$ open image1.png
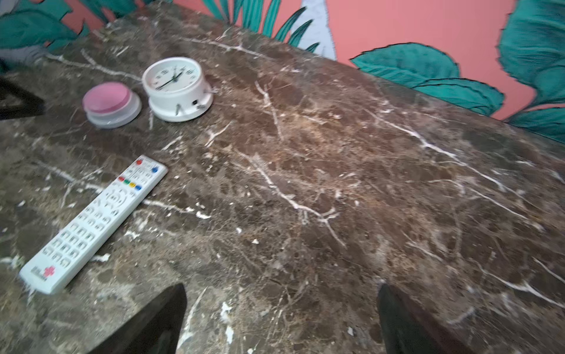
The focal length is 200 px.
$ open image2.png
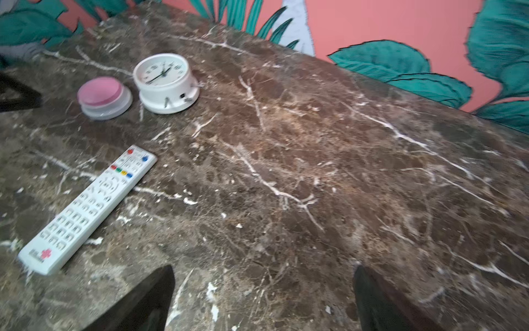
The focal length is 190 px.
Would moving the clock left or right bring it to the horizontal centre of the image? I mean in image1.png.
right
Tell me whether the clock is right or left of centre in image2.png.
left
